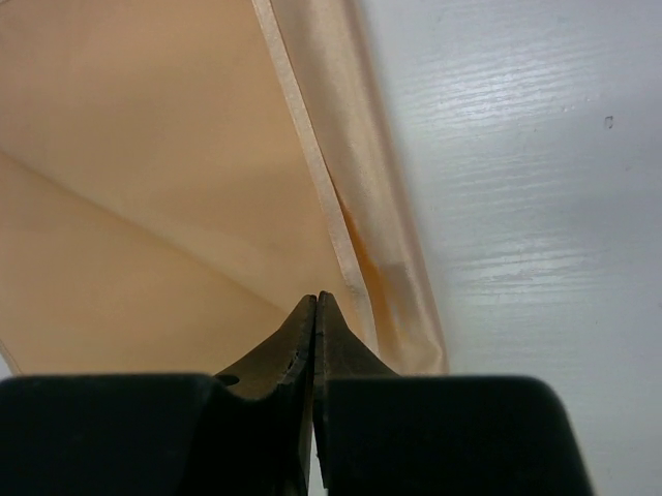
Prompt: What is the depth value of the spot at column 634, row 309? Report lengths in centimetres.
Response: I'd say 18.5 centimeters.

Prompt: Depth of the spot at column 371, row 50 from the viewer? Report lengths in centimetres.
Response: 17.6 centimeters or so.

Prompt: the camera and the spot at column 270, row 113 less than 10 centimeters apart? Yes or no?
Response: No

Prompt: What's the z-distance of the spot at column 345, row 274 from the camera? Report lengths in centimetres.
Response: 19.8 centimeters or so.

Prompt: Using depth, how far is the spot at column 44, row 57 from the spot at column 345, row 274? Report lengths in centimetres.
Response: approx 18.0 centimeters

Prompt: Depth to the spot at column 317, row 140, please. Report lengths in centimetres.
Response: 18.8 centimeters, roughly.

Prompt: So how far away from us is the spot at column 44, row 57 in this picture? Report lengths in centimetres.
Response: Its depth is about 19.6 centimeters.

